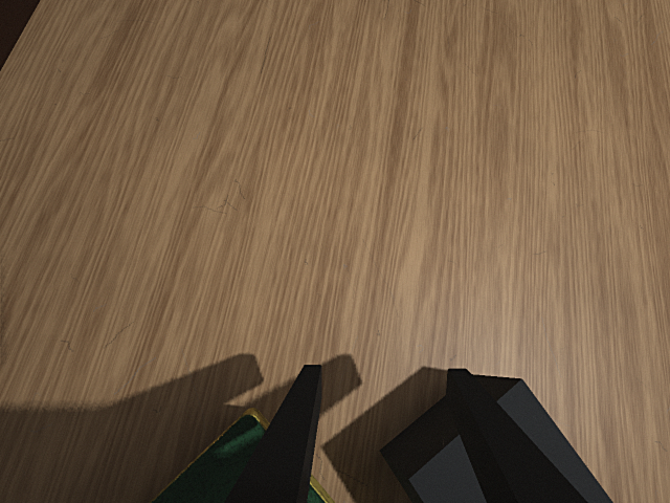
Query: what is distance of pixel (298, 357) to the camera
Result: 14.5 centimeters.
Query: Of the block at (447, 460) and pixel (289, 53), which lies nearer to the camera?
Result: The block at (447, 460).
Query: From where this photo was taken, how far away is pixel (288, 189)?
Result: 16.6 centimeters.
